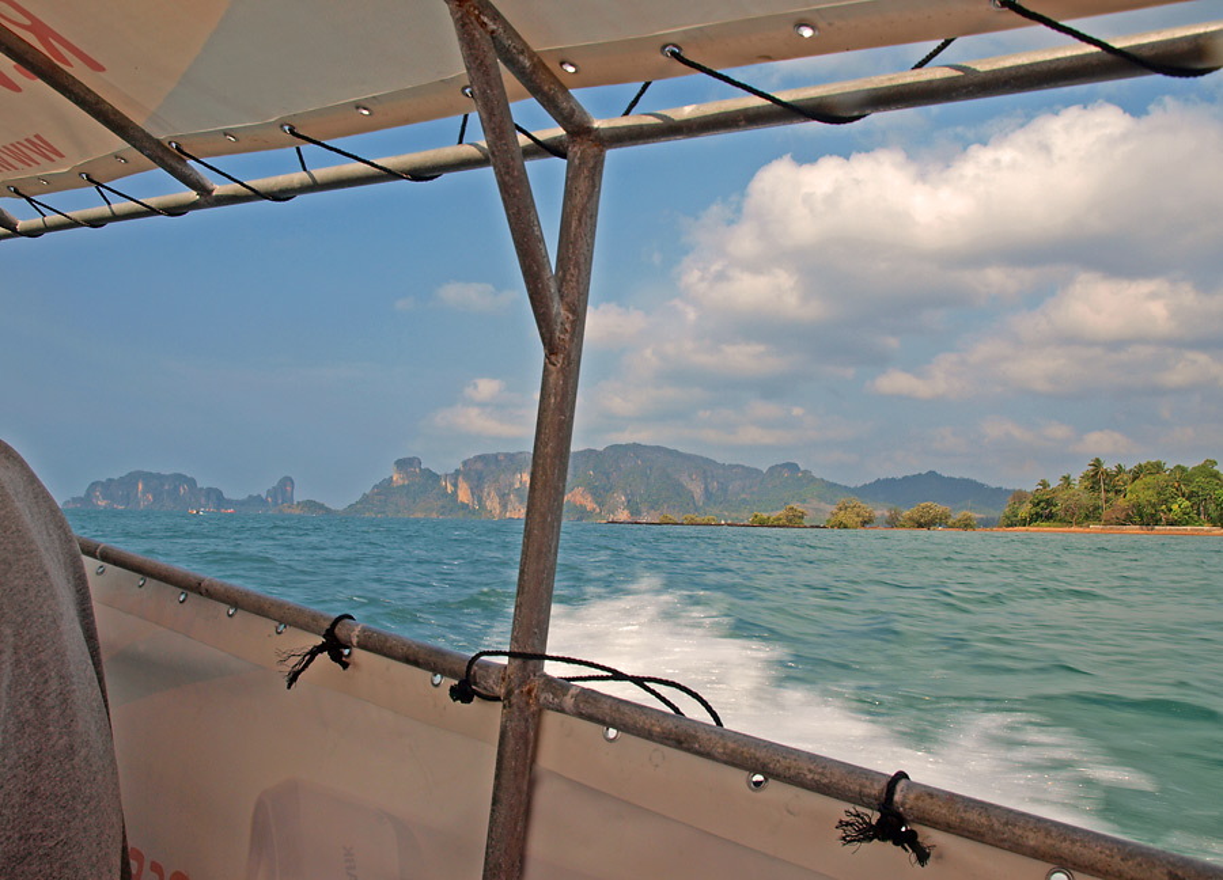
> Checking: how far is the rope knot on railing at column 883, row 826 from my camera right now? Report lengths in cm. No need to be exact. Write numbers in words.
Seventy-eight centimetres.
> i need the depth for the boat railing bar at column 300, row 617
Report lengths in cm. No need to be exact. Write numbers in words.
One hundred sixteen centimetres.
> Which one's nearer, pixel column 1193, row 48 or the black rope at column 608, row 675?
Pixel column 1193, row 48.
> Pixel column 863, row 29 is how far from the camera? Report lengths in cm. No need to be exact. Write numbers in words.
Eighty-seven centimetres.
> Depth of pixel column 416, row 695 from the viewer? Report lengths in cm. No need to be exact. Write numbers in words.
One hundred six centimetres.
